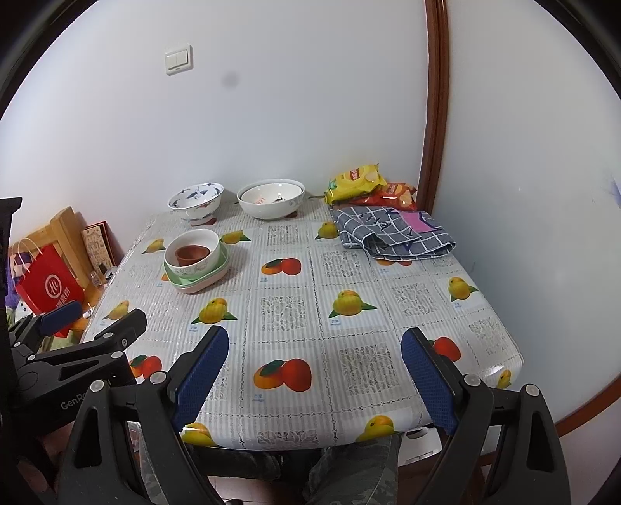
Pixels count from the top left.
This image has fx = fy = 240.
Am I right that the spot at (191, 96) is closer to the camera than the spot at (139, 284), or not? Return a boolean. False
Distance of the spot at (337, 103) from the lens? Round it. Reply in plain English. The distance between the lens and the spot at (337, 103) is 61 centimeters.
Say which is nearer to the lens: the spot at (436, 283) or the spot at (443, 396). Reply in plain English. Comparing the spot at (436, 283) with the spot at (443, 396), the nearer to the camera is the spot at (443, 396).
